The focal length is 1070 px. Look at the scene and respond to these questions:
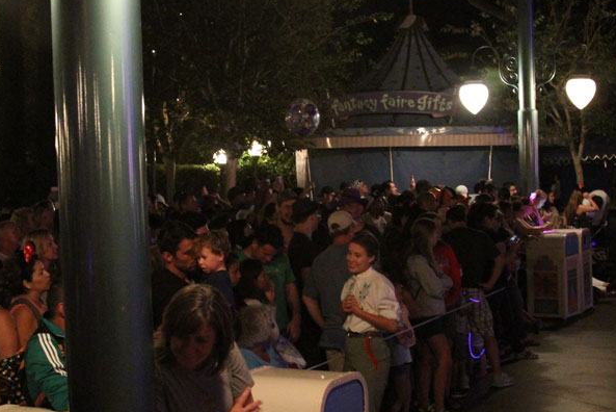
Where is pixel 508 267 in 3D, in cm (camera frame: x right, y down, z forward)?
(226, 70, 1213)

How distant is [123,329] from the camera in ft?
11.7

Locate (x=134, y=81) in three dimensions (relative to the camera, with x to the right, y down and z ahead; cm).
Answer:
(-59, -42, 367)

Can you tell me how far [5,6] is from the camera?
22326 mm

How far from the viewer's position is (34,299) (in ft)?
19.9

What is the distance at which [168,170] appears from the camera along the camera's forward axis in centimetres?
2534

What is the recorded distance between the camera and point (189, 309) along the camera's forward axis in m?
4.25

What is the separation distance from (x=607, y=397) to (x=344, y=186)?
8.86 metres

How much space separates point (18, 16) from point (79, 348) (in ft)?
65.9

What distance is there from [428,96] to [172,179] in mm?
7152

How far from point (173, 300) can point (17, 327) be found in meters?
1.93

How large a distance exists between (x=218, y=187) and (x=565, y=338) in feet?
89.7

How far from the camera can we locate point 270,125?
75.1ft

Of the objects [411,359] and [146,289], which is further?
[411,359]

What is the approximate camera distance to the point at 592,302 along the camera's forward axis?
16.0m

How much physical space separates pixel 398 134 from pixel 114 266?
24.3 m

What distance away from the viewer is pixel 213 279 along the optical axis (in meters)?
7.17

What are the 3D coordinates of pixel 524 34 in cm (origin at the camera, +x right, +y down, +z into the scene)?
(369, -292, 1836)

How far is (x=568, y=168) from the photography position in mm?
39794

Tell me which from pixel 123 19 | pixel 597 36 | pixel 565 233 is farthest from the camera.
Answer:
pixel 597 36

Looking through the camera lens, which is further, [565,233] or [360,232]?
[565,233]

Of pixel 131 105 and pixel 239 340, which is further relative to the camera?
pixel 239 340

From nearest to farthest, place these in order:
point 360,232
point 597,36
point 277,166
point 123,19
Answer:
point 123,19
point 360,232
point 597,36
point 277,166
